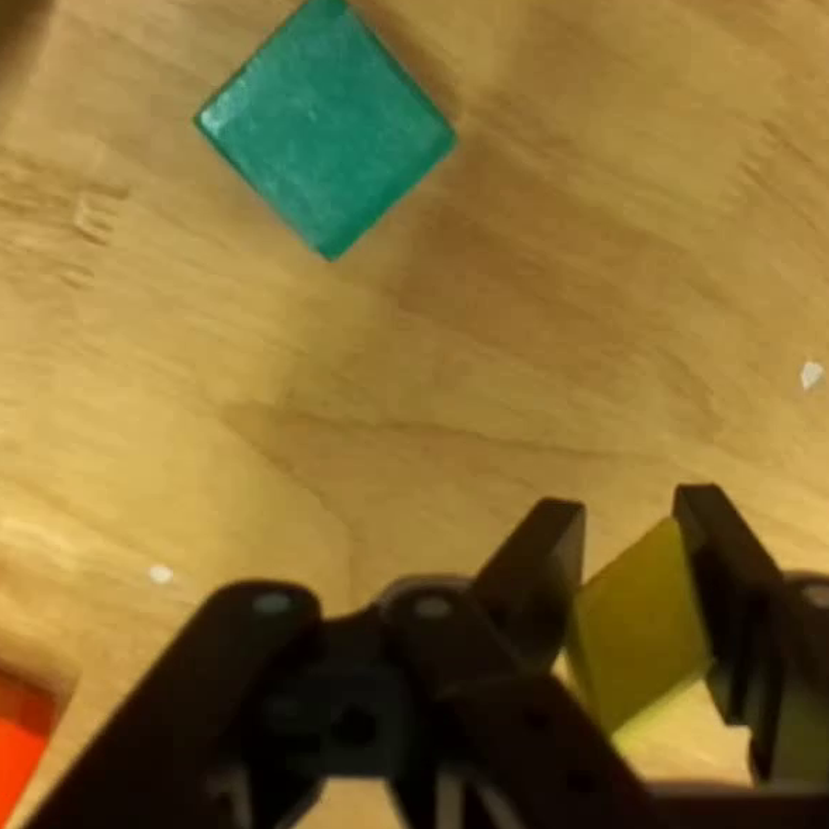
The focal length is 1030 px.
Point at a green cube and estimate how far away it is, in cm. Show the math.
Location: (327, 121)
Edge pixels: (257, 49), (400, 199)
Span in pixels = √((400 − 257)² + (199 − 49)²) = 207 px
Real span ≈ 3.4 cm
Depth = focal length × real span / span in pixels = 1030 × 3.4 / 207 = 16.9 cm
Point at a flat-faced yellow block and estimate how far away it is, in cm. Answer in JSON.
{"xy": [643, 642], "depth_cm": 15.2}
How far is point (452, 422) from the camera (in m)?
0.23
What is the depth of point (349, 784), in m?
0.12
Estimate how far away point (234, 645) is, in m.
0.12
